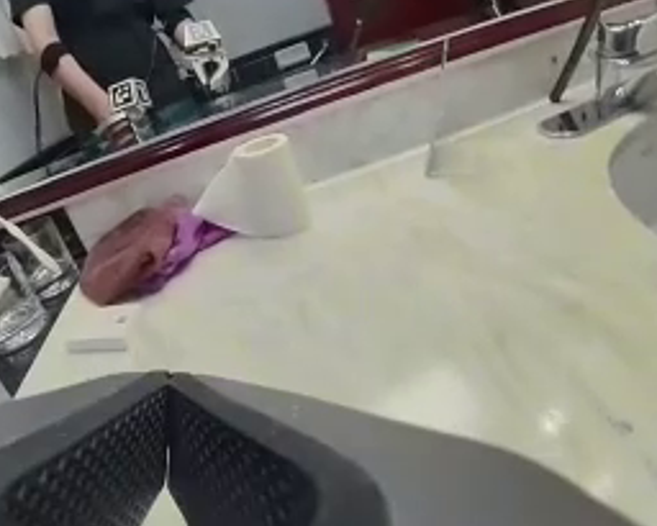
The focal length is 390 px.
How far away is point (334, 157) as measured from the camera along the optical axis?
0.521 m

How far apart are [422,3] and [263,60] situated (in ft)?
3.904

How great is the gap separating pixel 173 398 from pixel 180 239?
1.125 feet

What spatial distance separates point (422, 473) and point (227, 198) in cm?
41.1

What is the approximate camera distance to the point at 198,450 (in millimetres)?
90

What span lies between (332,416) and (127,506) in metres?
0.054

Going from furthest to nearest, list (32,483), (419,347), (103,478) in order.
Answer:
(419,347) → (103,478) → (32,483)

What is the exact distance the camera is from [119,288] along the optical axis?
0.379 m

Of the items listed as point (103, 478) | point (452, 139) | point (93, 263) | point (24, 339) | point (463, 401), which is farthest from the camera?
point (452, 139)

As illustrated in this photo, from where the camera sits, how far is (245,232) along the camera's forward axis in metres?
0.458

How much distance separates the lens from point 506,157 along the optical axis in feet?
1.555

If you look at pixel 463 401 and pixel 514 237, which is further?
pixel 514 237

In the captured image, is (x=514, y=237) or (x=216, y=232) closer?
(x=514, y=237)

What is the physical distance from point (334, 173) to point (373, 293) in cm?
24.3

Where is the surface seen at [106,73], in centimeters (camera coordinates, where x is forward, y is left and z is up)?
(85.9, 59.3, 52.6)

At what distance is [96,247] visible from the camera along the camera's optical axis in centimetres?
46.1

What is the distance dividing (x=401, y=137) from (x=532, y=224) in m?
0.232

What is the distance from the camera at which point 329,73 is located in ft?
1.562

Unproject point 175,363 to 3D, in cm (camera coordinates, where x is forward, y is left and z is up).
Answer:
(30.9, 12.1, -8.8)

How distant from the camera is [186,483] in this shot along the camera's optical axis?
0.095m

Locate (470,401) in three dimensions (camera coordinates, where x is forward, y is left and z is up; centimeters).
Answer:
(24.0, -8.5, -8.1)

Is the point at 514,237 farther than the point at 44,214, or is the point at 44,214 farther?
the point at 44,214

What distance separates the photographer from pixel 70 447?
0.062 metres
